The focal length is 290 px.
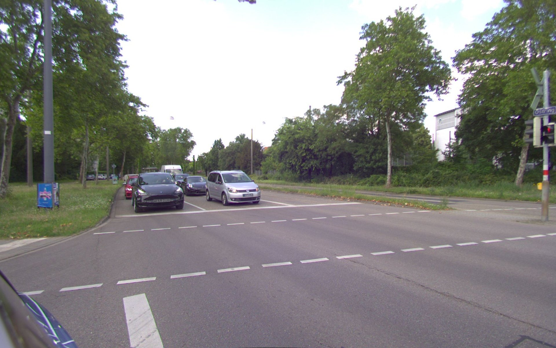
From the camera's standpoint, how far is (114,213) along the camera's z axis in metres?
11.8

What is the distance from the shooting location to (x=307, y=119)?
3777cm

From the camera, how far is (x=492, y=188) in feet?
65.3

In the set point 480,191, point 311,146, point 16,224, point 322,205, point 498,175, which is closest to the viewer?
point 16,224

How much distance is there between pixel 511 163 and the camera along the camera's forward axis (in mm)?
27749

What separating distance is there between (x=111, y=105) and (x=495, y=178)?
29991 mm

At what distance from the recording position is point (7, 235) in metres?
7.33

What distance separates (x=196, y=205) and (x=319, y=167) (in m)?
22.6

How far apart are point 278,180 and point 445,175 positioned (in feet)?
85.0

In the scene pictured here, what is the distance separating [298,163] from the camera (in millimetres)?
35334

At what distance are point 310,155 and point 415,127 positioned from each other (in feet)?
42.5

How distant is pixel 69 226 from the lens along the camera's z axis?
8.03 m

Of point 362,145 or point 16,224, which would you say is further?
point 362,145

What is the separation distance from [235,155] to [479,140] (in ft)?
182

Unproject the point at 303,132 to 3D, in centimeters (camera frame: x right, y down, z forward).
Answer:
(348, -464, 3440)

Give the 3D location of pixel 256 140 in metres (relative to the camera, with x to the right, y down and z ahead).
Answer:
(-4.24, -7.88, 72.30)

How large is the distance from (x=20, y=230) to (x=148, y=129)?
36904mm

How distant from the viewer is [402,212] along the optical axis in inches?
408

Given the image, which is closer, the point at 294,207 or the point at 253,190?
the point at 294,207

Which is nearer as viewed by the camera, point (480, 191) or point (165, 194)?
point (165, 194)

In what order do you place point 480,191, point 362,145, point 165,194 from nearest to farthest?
point 165,194
point 480,191
point 362,145

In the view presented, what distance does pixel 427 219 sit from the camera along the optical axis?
8705mm

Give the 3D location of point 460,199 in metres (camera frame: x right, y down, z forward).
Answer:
(11.29, 1.55, 17.46)
